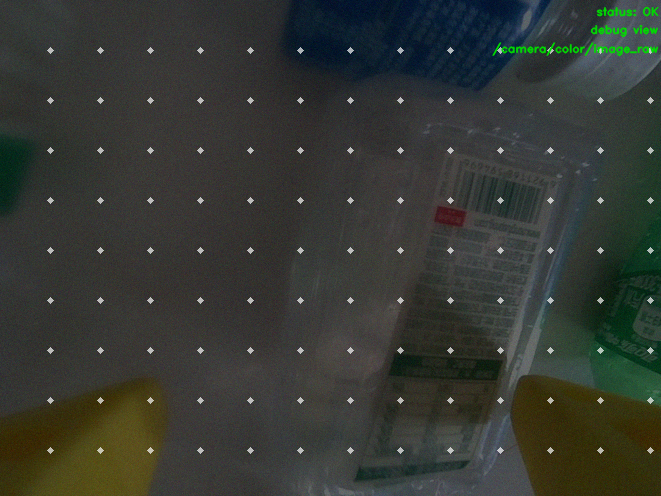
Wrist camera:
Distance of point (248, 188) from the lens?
Its depth is about 5.0 inches.
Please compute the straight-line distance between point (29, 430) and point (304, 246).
Somewhere around 3.3 inches.
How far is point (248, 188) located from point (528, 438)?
Somewhere around 3.9 inches.
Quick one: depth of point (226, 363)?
The depth is 5.3 inches.
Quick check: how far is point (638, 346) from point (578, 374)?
About 1.7 inches, straight-line.
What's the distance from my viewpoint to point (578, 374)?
About 6.5 inches from the camera.
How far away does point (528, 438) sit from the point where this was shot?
Roughly 3.4 inches.
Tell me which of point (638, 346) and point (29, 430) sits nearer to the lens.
Looks like point (29, 430).
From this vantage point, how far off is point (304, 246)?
Around 5.2 inches.
